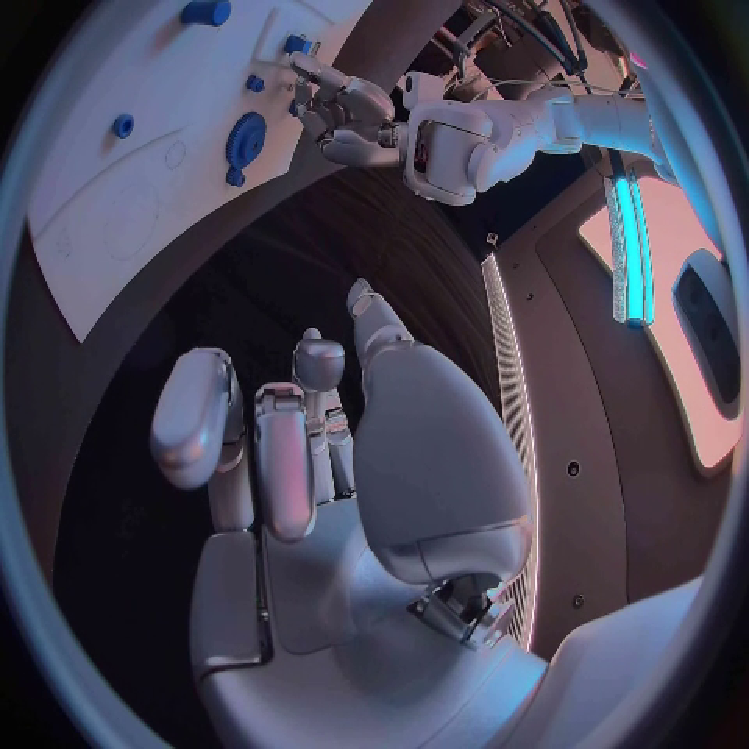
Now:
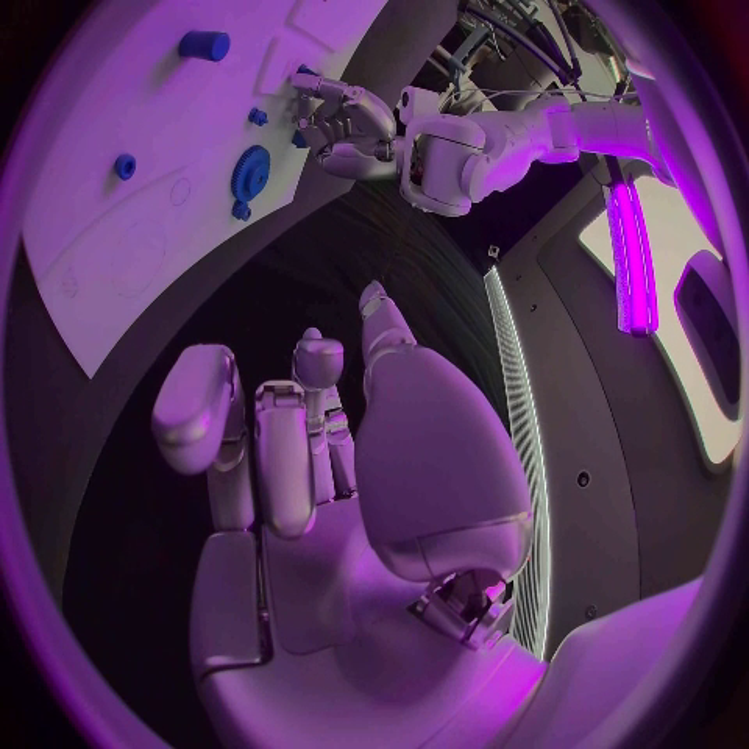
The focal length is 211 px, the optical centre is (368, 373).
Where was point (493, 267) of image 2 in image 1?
[491, 254]
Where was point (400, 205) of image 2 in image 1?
[399, 187]
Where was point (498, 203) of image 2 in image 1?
[500, 191]
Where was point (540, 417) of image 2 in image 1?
[533, 406]
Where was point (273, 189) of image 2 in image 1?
[268, 157]
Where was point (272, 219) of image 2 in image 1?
[267, 188]
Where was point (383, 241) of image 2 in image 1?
[380, 221]
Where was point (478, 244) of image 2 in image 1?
[476, 230]
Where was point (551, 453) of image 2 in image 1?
[542, 442]
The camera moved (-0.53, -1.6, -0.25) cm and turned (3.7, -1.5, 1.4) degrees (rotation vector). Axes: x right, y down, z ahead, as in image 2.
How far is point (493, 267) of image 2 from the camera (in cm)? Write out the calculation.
Match in image 1: (491, 254)
Lens distortion: too large to triangulate
Estimated depth ≈ 261.4 cm
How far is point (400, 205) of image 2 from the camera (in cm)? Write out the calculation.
Match in image 1: (399, 187)
Lens distortion: too large to triangulate
Estimated depth ≈ 190.4 cm
